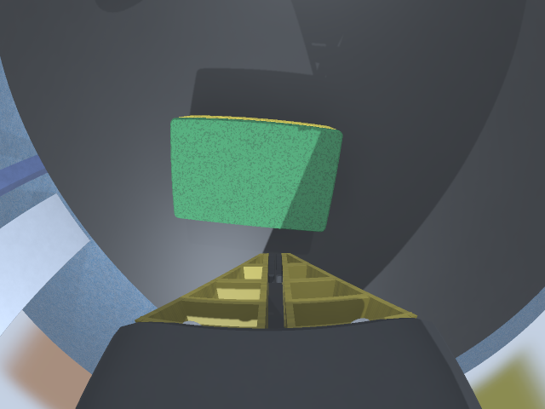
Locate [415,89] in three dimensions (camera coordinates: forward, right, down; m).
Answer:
(0.134, 0.102, -0.082)

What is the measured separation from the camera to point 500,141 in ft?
0.47

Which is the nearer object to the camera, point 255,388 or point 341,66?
point 255,388

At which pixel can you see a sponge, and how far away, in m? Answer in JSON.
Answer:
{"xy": [254, 171], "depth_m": 0.131}

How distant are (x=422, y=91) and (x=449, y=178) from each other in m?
0.08

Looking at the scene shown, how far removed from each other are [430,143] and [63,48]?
0.32 m

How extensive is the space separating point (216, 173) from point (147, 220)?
0.09 metres

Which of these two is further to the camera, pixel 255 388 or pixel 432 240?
pixel 432 240

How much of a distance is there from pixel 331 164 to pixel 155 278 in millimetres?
193

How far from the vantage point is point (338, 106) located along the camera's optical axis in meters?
0.14

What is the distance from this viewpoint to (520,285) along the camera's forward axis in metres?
0.22

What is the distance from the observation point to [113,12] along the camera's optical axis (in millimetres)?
111

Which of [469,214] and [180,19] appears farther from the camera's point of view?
[469,214]

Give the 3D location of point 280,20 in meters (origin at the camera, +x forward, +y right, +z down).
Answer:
(0.121, 0.005, -0.118)

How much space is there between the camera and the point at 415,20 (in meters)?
0.11

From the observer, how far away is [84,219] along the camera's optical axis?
18.4 cm

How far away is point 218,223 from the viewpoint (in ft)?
0.59

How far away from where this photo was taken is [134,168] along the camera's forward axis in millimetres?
163
